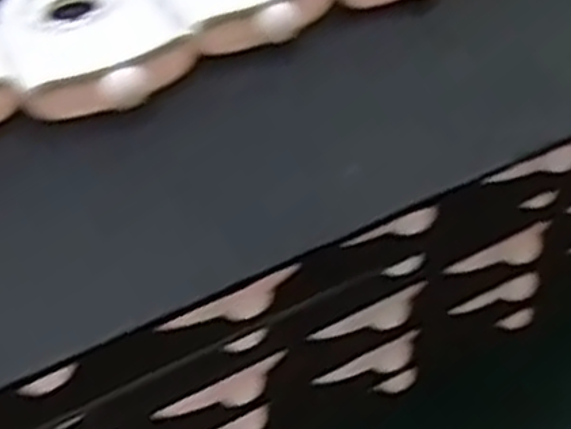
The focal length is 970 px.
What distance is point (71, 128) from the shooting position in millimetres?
324

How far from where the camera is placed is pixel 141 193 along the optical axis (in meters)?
0.31

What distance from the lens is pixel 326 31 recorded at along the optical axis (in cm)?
35.9

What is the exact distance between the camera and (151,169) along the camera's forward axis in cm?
31.7

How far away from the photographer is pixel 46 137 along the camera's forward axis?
323 mm

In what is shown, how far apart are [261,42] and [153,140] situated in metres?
0.05

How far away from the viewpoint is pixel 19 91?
32.4 centimetres

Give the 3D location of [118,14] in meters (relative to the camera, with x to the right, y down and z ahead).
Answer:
(-0.061, -0.074, 0.355)

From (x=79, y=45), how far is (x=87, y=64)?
0.043 feet

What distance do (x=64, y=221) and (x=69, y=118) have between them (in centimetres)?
3.7

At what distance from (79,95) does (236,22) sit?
6.0 centimetres

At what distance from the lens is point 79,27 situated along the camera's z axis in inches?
13.82

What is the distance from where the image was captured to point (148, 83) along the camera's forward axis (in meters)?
0.32

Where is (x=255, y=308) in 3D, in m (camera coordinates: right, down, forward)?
(-0.009, 0.028, 0.294)

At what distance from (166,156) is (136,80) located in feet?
0.09

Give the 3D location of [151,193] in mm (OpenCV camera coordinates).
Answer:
(-42, -7, 314)

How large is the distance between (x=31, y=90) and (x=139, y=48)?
0.04 metres

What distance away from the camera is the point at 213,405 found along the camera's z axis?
338 mm
